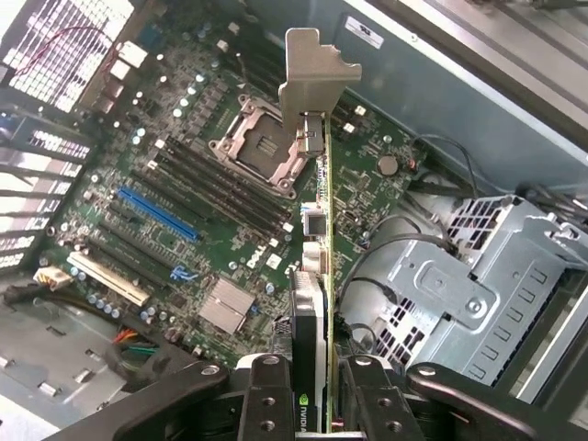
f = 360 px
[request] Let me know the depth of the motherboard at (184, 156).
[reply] approximately 36.2 cm
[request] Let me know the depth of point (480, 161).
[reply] approximately 33.6 cm
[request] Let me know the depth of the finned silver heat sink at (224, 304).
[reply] approximately 36.2 cm
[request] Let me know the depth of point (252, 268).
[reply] approximately 37.1 cm
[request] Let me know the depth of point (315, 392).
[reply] approximately 12.8 cm
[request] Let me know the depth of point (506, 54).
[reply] approximately 39.6 cm
